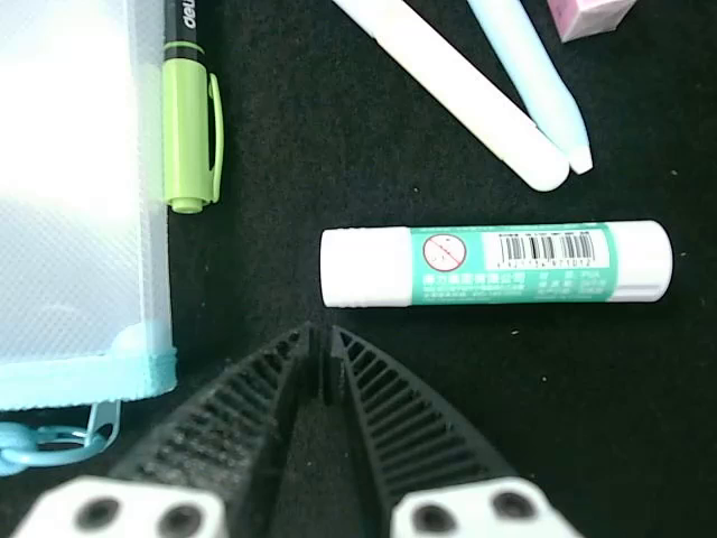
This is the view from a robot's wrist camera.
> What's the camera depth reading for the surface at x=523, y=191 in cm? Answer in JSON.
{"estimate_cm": 14.1}
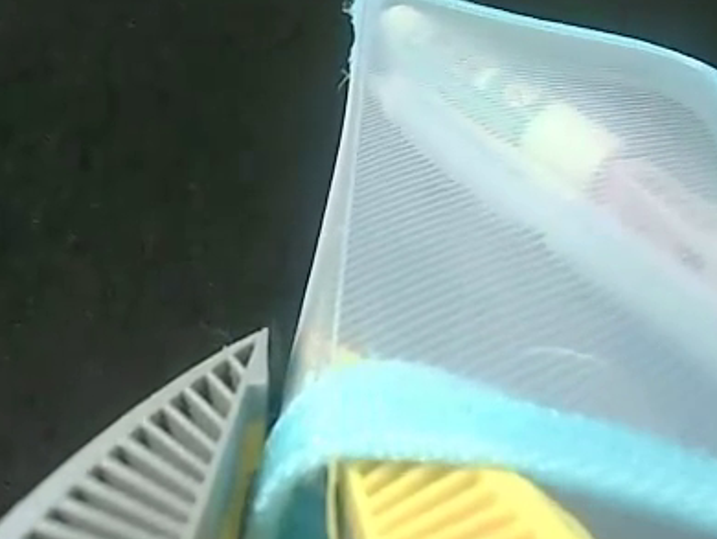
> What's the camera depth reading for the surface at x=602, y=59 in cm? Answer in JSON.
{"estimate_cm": 27.3}
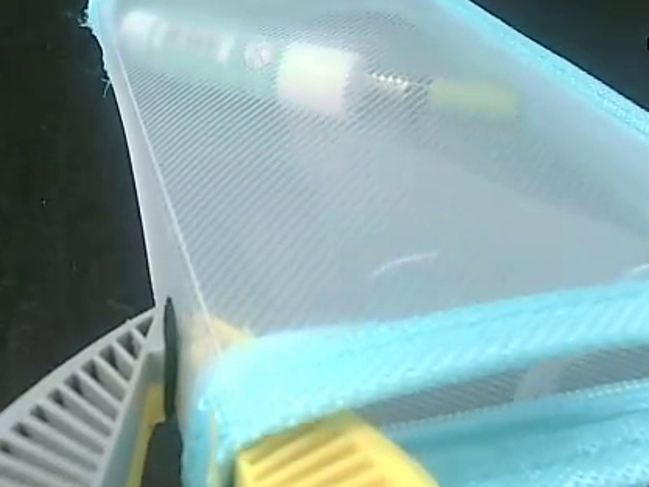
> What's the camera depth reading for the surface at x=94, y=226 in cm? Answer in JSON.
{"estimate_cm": 25.1}
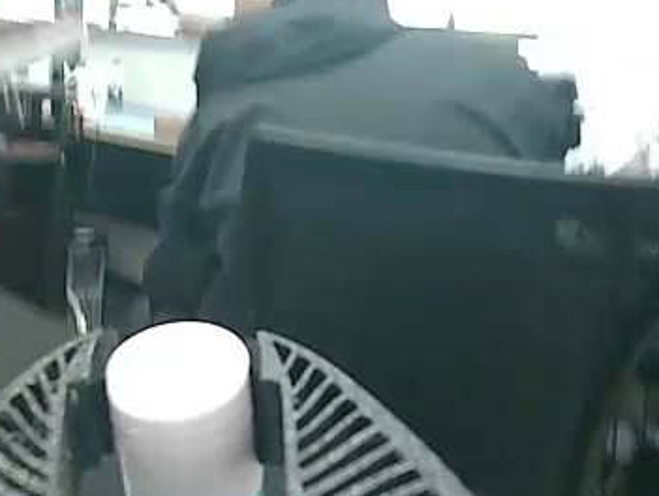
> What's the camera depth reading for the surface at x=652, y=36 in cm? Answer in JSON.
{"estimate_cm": 225.8}
